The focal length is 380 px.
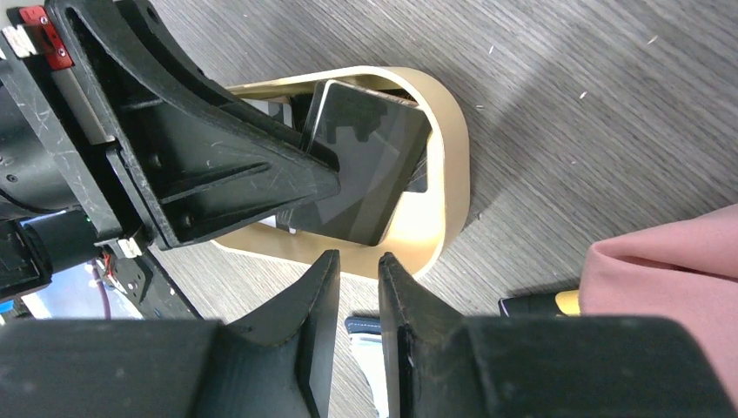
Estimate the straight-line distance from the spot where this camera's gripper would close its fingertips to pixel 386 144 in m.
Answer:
0.063

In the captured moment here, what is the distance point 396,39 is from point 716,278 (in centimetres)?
17.0

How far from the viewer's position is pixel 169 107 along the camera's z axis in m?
0.153

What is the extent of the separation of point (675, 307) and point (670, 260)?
0.77 inches

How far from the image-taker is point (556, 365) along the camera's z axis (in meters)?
0.031

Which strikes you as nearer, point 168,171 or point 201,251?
point 168,171

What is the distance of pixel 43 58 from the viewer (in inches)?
5.12

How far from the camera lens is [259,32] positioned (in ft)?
0.766

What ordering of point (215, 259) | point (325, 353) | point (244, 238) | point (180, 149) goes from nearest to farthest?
point (325, 353) → point (180, 149) → point (244, 238) → point (215, 259)

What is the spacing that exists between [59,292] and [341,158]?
70.9 cm

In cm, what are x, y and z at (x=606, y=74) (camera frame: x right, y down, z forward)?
(9.5, -5.5, 14.6)

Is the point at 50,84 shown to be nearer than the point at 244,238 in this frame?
Yes

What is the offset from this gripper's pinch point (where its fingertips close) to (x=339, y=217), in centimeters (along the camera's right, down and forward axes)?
(-1.0, -1.6, 5.4)

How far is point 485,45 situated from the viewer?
6.55 inches

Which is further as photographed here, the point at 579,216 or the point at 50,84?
the point at 579,216

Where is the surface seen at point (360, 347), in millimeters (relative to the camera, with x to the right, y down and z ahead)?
(-3, 91, 257)

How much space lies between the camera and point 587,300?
16.9 centimetres

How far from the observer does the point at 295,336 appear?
0.065 m

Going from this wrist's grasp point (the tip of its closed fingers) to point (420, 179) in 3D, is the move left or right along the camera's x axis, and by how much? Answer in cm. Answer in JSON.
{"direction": "right", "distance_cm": 3.2}

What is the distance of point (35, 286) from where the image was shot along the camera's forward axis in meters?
0.378

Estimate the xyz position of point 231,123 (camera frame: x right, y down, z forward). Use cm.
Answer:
(-5.7, -3.9, 16.0)

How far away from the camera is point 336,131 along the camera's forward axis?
0.181 metres

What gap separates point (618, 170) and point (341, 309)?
0.191 m

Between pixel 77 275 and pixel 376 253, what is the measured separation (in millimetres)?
573

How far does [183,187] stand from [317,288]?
9.7 centimetres

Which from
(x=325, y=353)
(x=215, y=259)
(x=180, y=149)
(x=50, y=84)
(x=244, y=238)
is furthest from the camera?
(x=215, y=259)

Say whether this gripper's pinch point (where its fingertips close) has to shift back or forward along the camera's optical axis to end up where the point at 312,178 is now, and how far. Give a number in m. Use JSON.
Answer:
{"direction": "forward", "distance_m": 0.032}
